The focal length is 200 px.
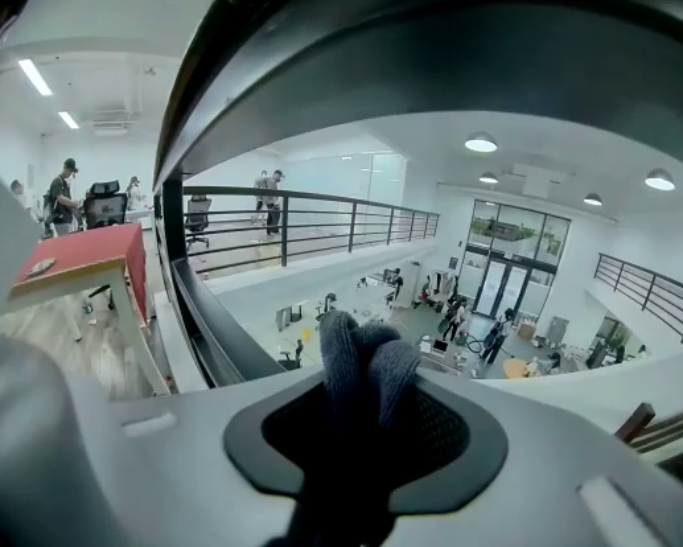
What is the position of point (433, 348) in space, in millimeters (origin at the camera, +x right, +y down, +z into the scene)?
(1866, 1553, 3663)

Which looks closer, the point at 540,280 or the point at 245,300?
the point at 245,300

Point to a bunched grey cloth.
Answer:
(354,356)

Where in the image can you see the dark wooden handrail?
(478, 46)

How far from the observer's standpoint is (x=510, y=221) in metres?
4.933

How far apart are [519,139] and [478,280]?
461.5 cm

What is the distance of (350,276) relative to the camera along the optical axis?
297.2cm

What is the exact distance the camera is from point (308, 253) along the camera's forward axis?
2578 mm

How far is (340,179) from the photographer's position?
17.074 ft

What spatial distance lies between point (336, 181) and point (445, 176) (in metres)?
3.512

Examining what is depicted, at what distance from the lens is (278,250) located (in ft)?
7.608

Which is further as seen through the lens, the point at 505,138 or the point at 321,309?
the point at 321,309

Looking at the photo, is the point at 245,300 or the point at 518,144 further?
the point at 518,144

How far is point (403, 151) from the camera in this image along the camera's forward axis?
10.799 ft

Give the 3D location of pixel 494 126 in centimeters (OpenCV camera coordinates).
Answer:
(305.3, -311.3, 281.9)

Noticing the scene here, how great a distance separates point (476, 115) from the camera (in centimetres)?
276.7

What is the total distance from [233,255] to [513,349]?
276.96 inches

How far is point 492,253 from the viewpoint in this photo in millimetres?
5494

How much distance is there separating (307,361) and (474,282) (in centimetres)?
595.2
